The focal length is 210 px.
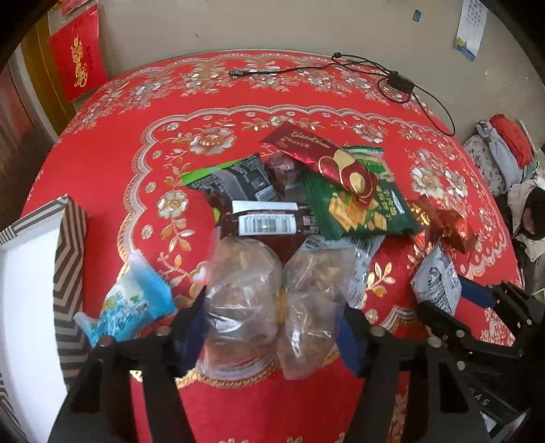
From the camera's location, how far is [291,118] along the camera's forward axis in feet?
0.72

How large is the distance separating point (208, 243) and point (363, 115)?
0.920 ft

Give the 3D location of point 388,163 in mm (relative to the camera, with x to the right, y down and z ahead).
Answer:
(142, -84, 209)

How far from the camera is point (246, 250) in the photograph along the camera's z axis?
10.6 cm

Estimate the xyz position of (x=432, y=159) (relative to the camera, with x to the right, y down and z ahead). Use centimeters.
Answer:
(24.9, -11.4, 23.2)

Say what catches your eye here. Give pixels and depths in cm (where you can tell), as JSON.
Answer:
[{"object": "striped box", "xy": [68, 258]}, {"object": "clear twin-lobed snack bag", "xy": [272, 300]}, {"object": "red-clothed bench", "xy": [112, 163], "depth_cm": 17.1}]

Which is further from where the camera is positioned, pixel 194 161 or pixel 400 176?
pixel 400 176

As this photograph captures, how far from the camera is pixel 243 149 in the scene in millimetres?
189

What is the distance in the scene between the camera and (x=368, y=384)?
47 millimetres

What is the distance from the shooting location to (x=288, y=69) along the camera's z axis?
29.7 centimetres

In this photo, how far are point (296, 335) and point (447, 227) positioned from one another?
0.578ft

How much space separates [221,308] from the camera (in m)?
0.09

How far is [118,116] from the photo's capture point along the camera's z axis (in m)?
0.21

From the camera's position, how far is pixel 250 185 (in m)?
0.14

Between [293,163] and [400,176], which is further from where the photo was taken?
[400,176]

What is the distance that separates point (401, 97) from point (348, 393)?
1.759ft

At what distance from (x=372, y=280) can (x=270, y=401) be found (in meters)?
0.12
